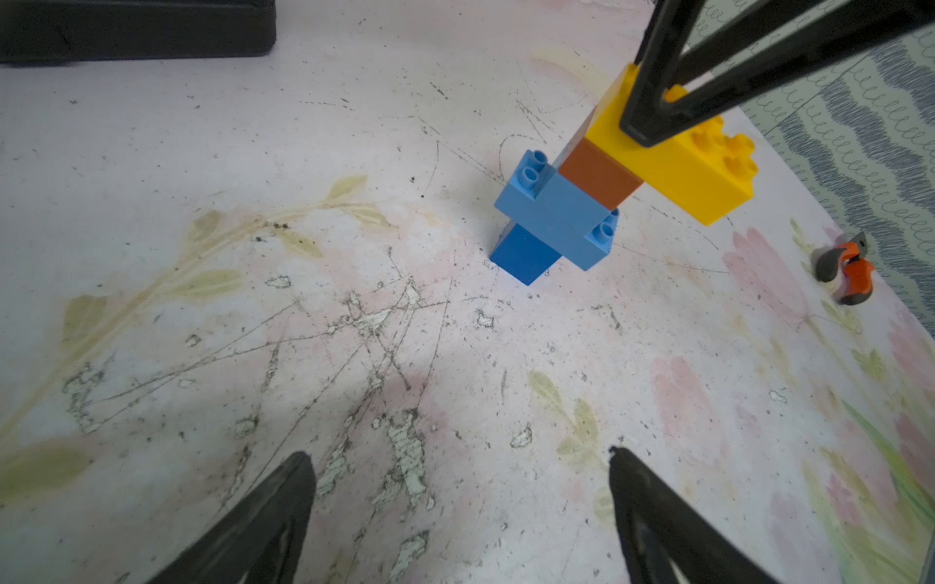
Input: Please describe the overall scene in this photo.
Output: A worn, pale surface with a faded floral pattern shows many scratches and chipped patches. Above it, a joined group of yellow, brown and blue toy bricks is next to dark gripper-like parts. A small orange and black object lies near the right side, and part of a dark object is visible at the upper left.
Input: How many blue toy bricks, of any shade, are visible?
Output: Two
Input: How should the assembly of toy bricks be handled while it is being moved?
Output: It should be held steadily and moved gently so that the joined bricks do not come apart.
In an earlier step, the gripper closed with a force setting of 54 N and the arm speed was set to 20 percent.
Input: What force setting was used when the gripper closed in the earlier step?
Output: 54 N
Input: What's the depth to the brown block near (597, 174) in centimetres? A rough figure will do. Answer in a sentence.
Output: The brown block near (597, 174) sits 14 cm from the camera.
